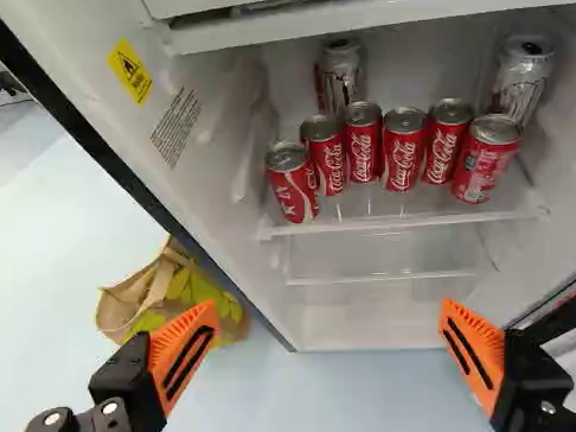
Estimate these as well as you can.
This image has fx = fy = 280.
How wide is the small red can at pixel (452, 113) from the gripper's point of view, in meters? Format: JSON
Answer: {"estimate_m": 0.038}
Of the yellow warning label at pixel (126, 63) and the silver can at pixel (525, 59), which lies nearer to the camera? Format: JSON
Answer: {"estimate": "yellow warning label"}
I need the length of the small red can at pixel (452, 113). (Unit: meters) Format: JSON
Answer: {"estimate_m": 0.109}
